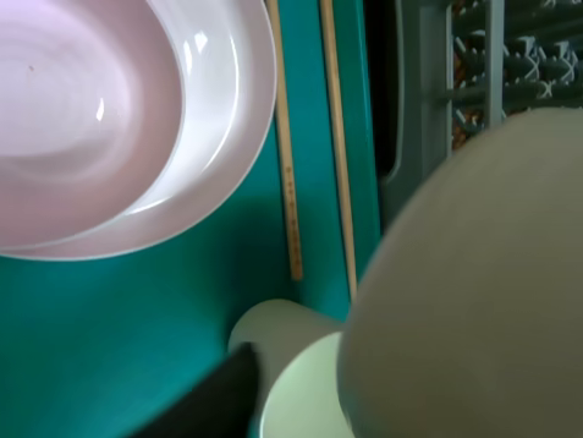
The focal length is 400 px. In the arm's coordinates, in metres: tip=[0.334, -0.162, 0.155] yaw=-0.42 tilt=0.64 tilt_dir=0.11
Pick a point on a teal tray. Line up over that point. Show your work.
Teal tray: pixel (92, 337)
Going straight down, the gripper lands at: (198, 243)
Error right in the image: about -0.056 m
Error up in the image: about -0.045 m
Image right, in the arm's axes = (cos(yaw), sin(yaw)) = (cos(-0.42), sin(-0.42)) = (0.913, -0.408)
Image up, in the arm's axes = (-sin(yaw), cos(yaw)) = (0.408, 0.913)
Move = error right * image right + error up * image up = -0.056 * (0.913, -0.408) + (-0.045) * (0.408, 0.913) = (-0.069, -0.018) m
Target = tip + move = (0.334, -0.162) + (-0.069, -0.018) = (0.265, -0.180) m
Length of the move = sqrt((-0.069)^2 + (-0.018)^2) = 0.071 m
Lined up before moving (within 0.02 m)? 0.071 >= 0.02, so no
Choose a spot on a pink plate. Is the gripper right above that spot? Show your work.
Pink plate: pixel (70, 89)
Going straight down, the gripper lands at: (198, 243)
Error right in the image: about -0.055 m
Error up in the image: about 0.079 m
Image right, in the arm's axes = (cos(yaw), sin(yaw)) = (cos(-0.42), sin(-0.42)) = (0.913, -0.408)
Image up, in the arm's axes = (-sin(yaw), cos(yaw)) = (0.408, 0.913)
Move = error right * image right + error up * image up = -0.055 * (0.913, -0.408) + 0.079 * (0.408, 0.913) = (-0.018, 0.095) m
Target = tip + move = (0.334, -0.162) + (-0.018, 0.095) = (0.316, -0.067) m
Length of the move = sqrt((-0.018)^2 + 0.095^2) = 0.097 m
Lined up (within 0.02 m)? 0.097 >= 0.02, so no
